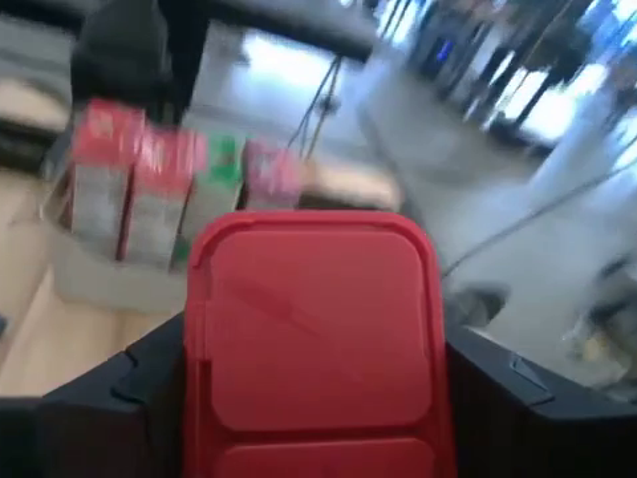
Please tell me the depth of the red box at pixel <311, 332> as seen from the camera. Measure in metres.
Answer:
Around 0.074 m
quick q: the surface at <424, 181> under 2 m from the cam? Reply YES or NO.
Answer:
NO
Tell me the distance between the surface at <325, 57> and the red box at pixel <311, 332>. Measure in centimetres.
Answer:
Around 79.0 cm
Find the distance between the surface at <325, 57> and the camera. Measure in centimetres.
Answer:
Around 78.5 cm
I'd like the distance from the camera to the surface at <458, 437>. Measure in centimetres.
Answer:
Around 7.8 cm
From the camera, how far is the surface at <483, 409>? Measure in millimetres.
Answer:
Around 71 mm
